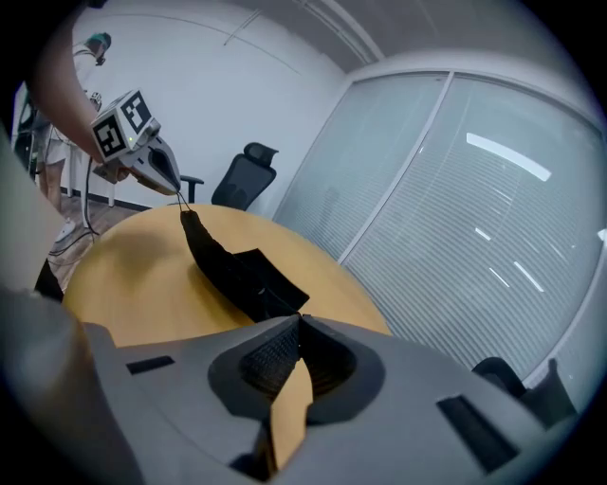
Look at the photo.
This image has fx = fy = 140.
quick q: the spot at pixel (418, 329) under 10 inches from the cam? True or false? false
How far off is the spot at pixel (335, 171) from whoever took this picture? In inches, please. 41.7 inches
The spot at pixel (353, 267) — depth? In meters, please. 0.812 meters
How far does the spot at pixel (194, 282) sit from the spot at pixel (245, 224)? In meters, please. 0.391 meters
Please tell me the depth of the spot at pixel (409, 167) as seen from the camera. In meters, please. 0.623 meters
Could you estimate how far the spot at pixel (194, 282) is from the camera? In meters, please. 0.261 meters
